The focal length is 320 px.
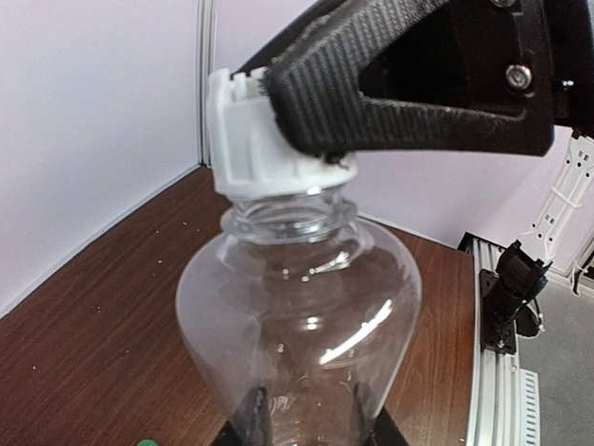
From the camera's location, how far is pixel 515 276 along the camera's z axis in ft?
1.336

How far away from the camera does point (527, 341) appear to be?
1.420 feet

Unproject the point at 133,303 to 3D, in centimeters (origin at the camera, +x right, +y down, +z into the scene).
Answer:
(-25.4, 12.3, 44.0)

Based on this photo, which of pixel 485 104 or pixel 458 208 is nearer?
pixel 485 104

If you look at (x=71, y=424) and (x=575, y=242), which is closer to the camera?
(x=71, y=424)

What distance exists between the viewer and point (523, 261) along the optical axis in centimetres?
39.5

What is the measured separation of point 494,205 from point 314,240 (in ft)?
2.282

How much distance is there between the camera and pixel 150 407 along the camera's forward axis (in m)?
0.317

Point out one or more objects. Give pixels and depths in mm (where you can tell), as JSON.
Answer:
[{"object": "large clear ribbed bottle", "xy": [298, 307]}, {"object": "white-grey cap", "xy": [255, 151], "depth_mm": 55}]

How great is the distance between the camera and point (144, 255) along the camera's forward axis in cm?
52.7

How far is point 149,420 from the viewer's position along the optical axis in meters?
0.303

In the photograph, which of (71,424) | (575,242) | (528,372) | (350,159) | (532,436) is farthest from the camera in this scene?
(575,242)

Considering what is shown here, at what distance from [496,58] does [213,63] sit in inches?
30.64

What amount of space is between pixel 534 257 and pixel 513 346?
0.522 ft

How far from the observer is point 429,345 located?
43.1 centimetres

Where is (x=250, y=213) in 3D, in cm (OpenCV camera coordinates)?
(-0.9, -0.2, 6.3)

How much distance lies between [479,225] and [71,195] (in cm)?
85.5

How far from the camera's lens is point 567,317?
0.475 metres
